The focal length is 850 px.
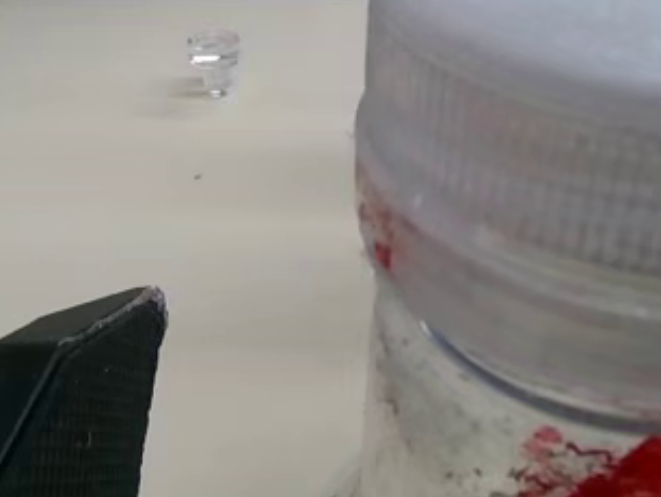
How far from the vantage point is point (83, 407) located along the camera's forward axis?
0.247 feet

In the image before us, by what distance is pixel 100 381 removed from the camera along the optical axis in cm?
8.0

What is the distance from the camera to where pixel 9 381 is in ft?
0.232

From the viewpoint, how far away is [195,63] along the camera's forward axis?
49.2 centimetres

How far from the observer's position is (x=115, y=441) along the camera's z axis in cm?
8.3

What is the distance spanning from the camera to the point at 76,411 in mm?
74
